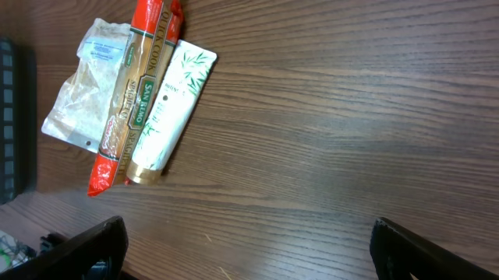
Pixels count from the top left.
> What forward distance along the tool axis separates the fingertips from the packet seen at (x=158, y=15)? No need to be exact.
288 millimetres
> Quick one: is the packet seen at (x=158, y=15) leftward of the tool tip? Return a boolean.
true
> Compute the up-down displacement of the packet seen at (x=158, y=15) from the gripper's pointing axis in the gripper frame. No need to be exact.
81 millimetres up
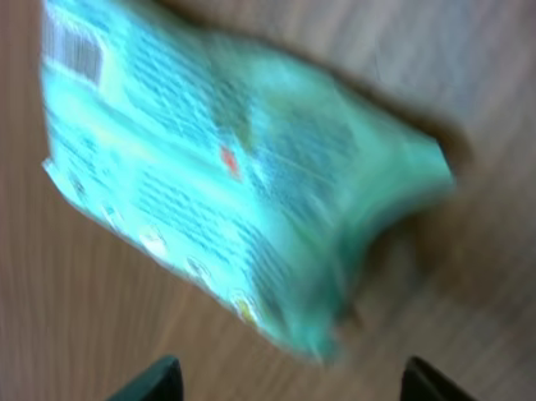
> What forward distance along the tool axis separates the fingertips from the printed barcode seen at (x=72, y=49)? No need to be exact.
64 millimetres
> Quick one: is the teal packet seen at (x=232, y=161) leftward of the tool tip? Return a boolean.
true
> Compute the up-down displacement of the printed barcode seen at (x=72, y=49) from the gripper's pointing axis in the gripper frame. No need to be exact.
69 millimetres up
